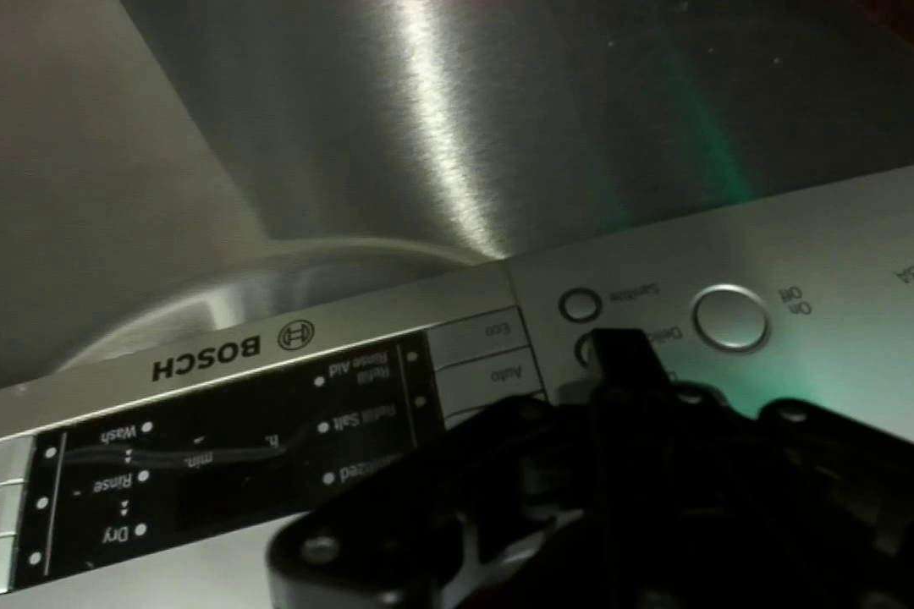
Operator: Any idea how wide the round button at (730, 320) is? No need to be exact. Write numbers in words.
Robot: Two centimetres
